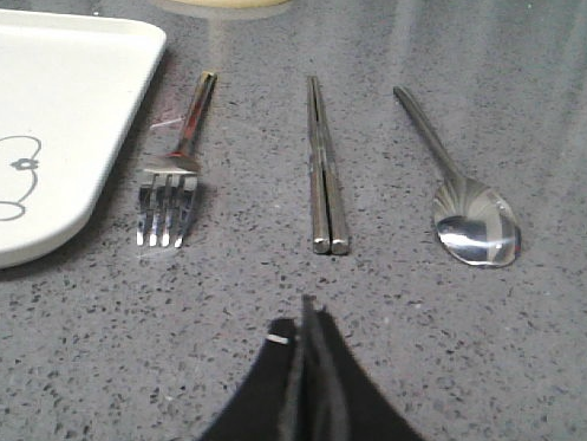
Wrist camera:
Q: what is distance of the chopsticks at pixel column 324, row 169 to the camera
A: It's about 27.7 cm away.
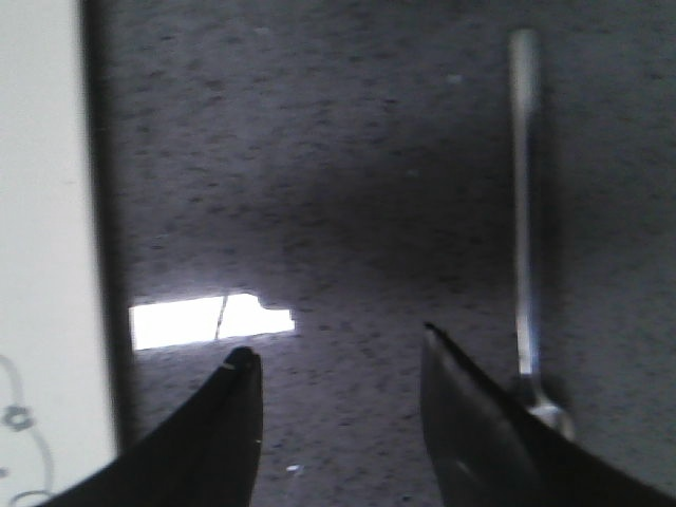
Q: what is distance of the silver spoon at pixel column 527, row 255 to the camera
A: It's about 20.7 cm away.
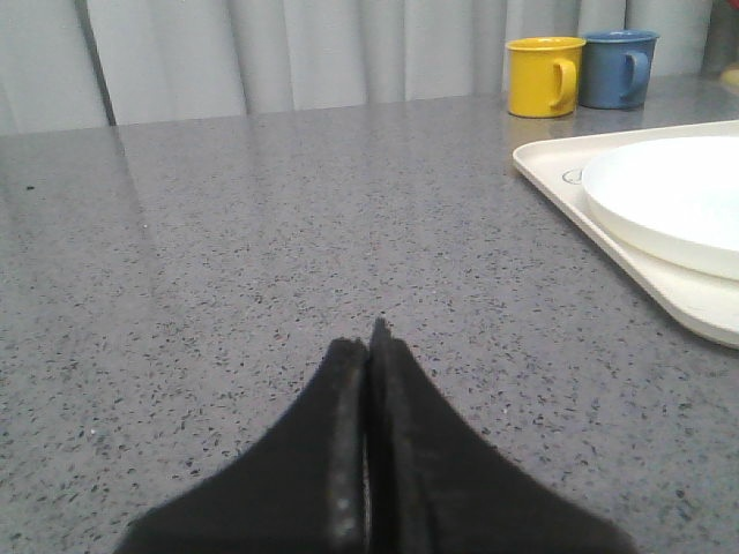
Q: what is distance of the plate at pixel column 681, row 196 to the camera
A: It's about 36.7 cm away.
